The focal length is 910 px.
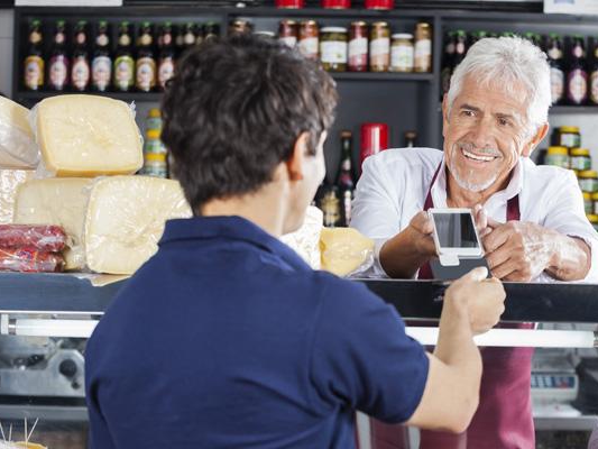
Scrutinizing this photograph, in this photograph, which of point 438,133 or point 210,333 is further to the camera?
point 438,133

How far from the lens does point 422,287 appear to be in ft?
4.10

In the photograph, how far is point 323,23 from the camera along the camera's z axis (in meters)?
3.96

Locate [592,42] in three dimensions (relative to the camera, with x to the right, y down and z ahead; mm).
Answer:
(1282, -795, 3964)

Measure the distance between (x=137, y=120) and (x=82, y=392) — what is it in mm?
2673

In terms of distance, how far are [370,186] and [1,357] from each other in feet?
3.19

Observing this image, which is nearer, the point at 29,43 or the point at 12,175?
the point at 12,175

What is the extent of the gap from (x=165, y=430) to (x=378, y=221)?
1.16 meters

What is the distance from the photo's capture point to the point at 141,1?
3.84 meters

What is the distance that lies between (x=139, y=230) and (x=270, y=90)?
1.81 feet

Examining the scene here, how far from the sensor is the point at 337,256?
1437mm

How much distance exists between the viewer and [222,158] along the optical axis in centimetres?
90

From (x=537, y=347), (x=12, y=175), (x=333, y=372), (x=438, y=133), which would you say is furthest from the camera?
(x=438, y=133)

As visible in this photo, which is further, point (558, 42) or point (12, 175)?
point (558, 42)

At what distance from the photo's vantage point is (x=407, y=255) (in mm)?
1578

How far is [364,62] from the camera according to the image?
377cm

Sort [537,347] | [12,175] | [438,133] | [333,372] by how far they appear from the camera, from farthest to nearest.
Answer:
[438,133] → [12,175] → [537,347] → [333,372]

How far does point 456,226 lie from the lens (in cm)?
133

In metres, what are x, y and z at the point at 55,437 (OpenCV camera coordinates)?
(-0.39, 0.34, 1.44)

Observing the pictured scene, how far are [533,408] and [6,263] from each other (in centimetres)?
83

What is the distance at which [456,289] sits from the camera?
1.09 metres

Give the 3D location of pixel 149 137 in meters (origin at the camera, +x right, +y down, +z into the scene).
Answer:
(-0.62, -0.36, 3.79)

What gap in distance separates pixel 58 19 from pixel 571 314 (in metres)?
3.23
